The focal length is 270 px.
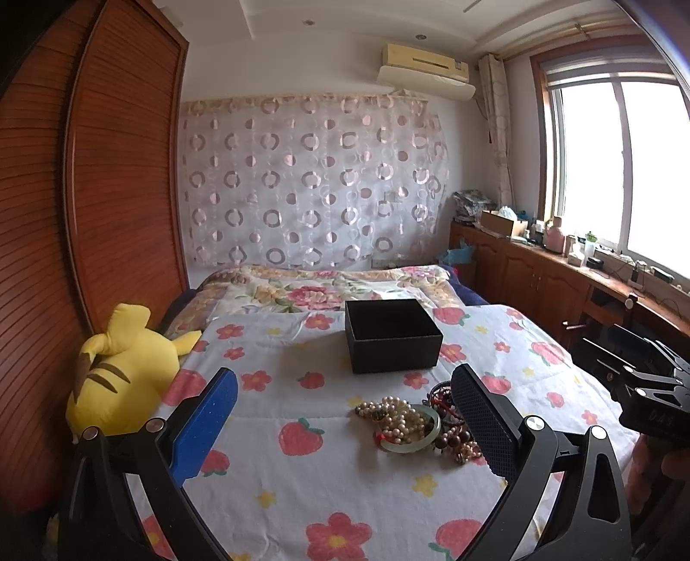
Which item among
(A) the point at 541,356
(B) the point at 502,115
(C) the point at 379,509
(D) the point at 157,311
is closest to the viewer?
(C) the point at 379,509

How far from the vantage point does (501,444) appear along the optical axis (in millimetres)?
62

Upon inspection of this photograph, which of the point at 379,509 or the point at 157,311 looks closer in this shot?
the point at 379,509

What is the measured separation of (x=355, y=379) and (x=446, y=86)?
8.005 feet

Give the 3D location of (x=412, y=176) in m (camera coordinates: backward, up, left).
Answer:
(-2.061, 1.001, -0.576)

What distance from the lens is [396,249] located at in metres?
2.30

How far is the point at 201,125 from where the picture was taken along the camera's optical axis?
163.8 centimetres

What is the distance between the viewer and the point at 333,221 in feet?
7.05

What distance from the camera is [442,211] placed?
223.2 cm

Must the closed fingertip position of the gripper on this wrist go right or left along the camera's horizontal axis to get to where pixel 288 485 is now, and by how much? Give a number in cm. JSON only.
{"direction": "left", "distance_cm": 5.3}

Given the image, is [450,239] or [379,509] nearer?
[379,509]

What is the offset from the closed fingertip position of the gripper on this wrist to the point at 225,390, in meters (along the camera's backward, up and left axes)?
(0.035, -0.005, 0.048)

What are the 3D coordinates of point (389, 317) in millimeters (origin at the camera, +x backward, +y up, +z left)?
(-460, -42, -79)

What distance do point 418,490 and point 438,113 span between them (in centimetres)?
258.8

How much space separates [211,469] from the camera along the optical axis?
0.20m

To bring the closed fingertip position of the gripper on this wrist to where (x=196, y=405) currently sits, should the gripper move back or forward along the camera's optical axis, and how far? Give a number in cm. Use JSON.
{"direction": "back", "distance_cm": 5.5}

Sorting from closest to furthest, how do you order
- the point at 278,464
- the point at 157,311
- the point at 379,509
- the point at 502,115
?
the point at 379,509, the point at 278,464, the point at 157,311, the point at 502,115

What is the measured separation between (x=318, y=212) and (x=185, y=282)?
4.045 ft

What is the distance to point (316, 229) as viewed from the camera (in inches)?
84.74

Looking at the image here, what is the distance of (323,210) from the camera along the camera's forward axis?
2104 millimetres

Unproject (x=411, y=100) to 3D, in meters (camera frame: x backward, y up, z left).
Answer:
(-1.800, 1.674, -0.581)

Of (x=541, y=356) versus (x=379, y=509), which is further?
(x=541, y=356)

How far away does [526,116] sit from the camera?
1421mm

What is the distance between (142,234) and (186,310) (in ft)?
1.24

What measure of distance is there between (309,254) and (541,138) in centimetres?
220.4

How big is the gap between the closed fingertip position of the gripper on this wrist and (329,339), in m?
0.32

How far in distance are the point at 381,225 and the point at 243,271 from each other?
4.218 feet
